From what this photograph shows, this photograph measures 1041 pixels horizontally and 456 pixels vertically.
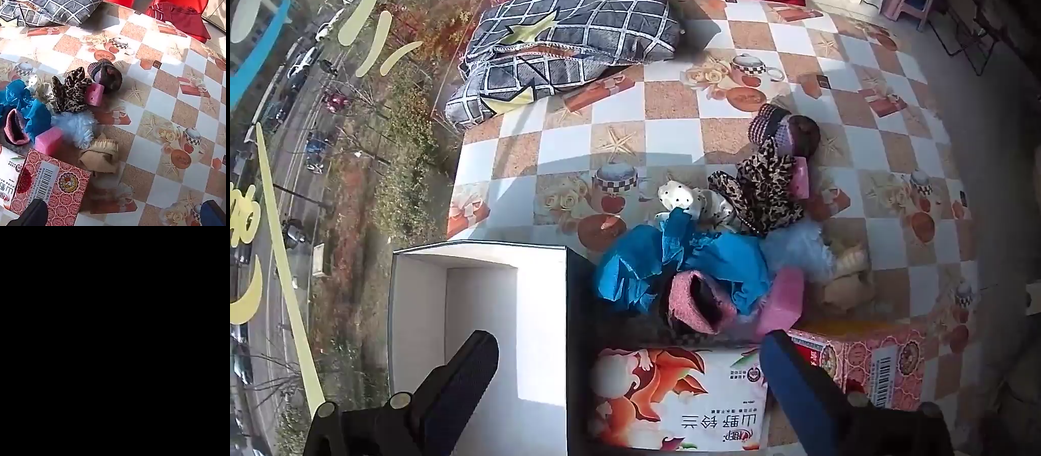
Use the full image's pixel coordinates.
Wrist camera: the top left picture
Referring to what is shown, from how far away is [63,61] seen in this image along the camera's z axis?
0.420 m

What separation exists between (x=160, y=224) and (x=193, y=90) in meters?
0.341

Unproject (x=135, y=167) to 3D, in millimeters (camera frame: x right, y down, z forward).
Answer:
(45, 107, 352)

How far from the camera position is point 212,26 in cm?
153.2

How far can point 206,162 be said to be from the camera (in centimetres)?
38.0

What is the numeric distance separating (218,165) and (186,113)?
15.3cm

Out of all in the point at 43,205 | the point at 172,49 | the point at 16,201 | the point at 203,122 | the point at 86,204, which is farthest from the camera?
the point at 172,49

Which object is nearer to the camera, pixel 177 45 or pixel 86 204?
pixel 86 204

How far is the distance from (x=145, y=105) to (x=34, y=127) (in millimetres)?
240

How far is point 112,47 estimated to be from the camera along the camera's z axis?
457mm

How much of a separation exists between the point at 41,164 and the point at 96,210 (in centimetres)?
18.3

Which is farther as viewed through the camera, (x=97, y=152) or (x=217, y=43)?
(x=217, y=43)

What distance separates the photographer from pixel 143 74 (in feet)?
1.442

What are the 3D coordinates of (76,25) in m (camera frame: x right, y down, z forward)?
(-0.095, -0.226, 0.424)

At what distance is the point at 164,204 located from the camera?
1.083ft

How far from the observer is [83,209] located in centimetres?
30.5

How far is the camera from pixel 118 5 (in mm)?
520
